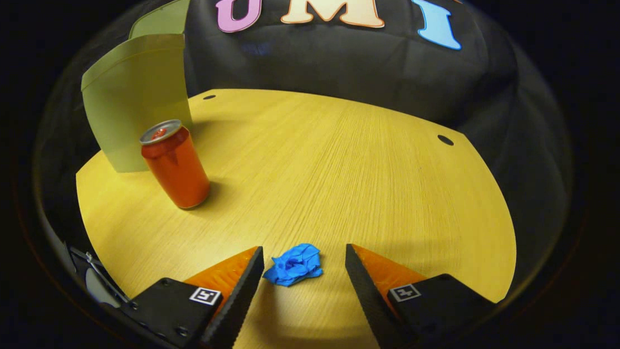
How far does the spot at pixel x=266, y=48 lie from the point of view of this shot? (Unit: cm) 50.3 centimetres
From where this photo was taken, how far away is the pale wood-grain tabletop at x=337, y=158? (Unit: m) 0.276 metres
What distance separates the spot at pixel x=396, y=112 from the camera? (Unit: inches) 19.3 inches
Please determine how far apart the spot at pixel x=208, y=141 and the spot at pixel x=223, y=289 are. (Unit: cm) 30.5 centimetres
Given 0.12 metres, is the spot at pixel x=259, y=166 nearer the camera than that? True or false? false
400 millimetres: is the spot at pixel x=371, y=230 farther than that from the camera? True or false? false
